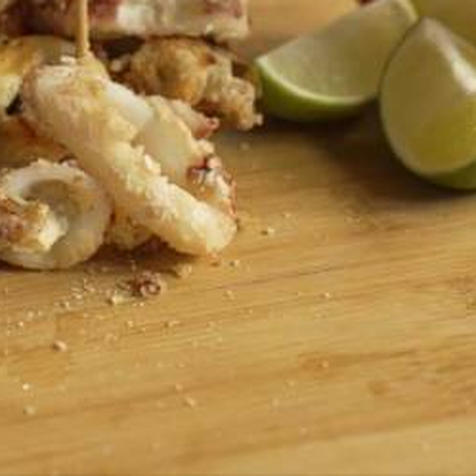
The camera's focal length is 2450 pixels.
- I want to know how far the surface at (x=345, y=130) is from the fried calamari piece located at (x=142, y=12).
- The direct distance between the surface at (x=345, y=130) and the fried calamari piece located at (x=142, y=12) works out to 6.4 cm.
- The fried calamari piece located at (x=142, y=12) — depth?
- The range from the camera to the fried calamari piece located at (x=142, y=12) is 60.0 cm.
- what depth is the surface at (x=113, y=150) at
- The range from the camera to the surface at (x=113, y=150) is 55.3 cm.
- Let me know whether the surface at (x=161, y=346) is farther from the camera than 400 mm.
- yes
